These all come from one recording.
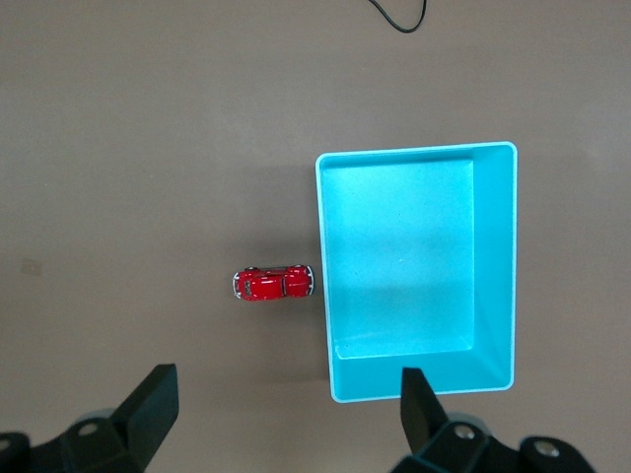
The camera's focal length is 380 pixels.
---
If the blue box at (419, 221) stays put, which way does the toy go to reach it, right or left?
Right
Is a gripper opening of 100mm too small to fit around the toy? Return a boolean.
False
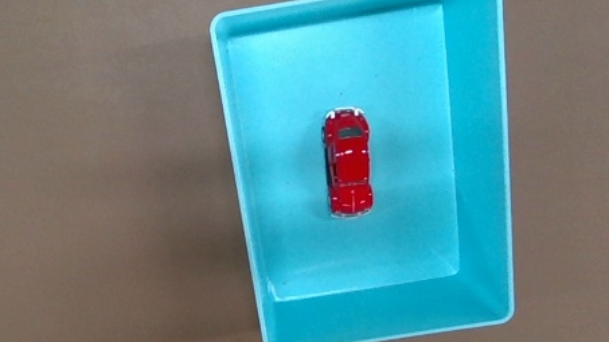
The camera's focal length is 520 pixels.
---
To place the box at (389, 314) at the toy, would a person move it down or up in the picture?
Up
